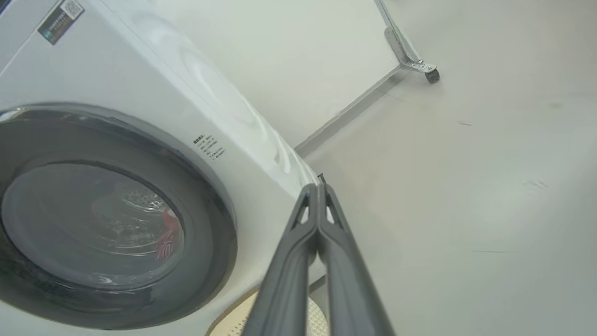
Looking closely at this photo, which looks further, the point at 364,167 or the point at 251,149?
the point at 364,167

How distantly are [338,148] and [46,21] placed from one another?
858 millimetres

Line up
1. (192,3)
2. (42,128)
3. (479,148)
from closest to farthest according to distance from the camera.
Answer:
(42,128) < (479,148) < (192,3)

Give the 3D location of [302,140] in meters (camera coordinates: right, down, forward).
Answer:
(0.017, -0.117, 1.074)

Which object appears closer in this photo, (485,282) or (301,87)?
(485,282)

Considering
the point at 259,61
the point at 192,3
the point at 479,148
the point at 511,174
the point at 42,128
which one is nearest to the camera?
the point at 42,128

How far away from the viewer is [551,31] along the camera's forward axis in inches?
26.56

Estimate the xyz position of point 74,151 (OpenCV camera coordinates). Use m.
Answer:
(-0.304, -0.022, 0.338)

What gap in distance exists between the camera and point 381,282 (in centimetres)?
52.0

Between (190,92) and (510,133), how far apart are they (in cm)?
68.2

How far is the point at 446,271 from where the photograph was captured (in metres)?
0.45

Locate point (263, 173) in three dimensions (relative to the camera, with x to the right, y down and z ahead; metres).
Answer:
(-0.060, 0.010, 0.435)

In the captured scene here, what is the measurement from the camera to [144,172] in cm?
36.8

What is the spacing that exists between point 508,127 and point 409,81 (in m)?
0.50

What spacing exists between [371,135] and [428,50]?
20.77 inches

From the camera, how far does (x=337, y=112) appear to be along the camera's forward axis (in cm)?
104.1

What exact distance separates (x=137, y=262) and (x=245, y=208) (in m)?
0.28

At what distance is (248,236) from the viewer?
48.7 centimetres

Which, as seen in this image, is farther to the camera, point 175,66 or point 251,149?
point 251,149

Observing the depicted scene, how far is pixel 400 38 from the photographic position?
934mm

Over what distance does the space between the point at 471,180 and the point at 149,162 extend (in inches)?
24.53

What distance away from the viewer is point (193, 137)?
1.256ft

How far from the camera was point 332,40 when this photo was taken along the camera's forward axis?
0.89 m
